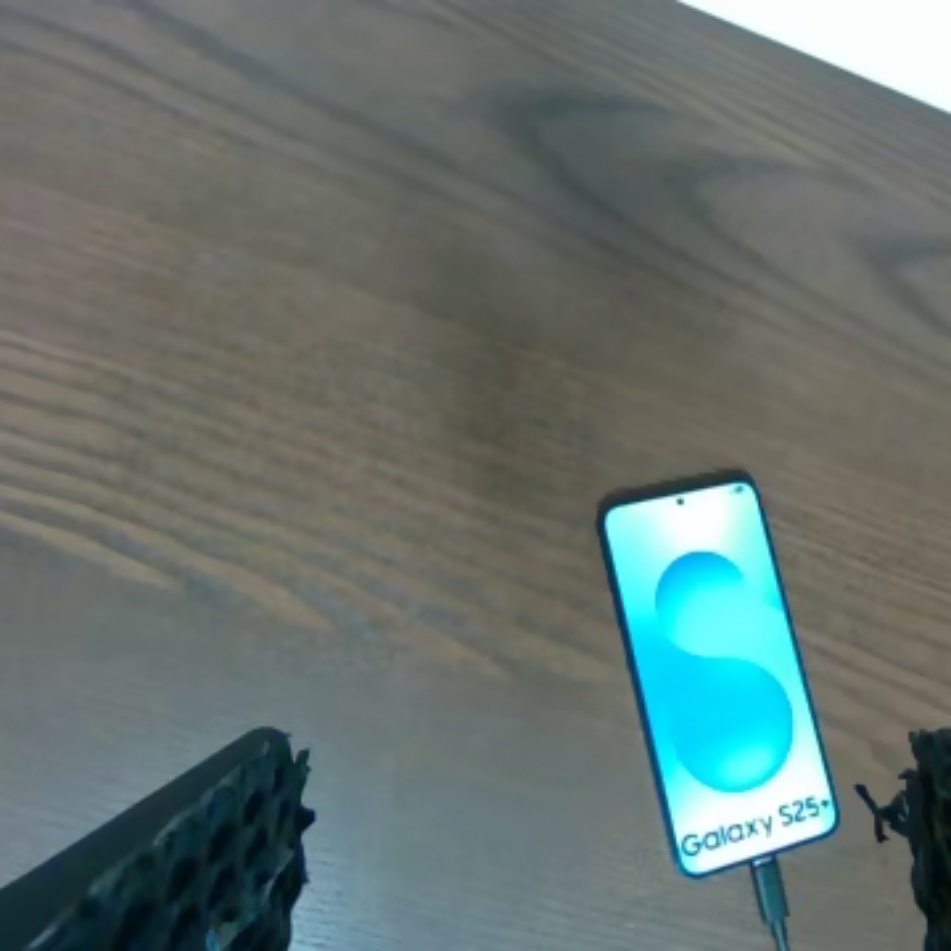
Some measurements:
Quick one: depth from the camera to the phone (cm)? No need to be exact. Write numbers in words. Thirty-six centimetres.
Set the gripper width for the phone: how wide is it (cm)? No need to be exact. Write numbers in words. Seven centimetres.
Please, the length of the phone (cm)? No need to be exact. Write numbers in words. Sixteen centimetres.
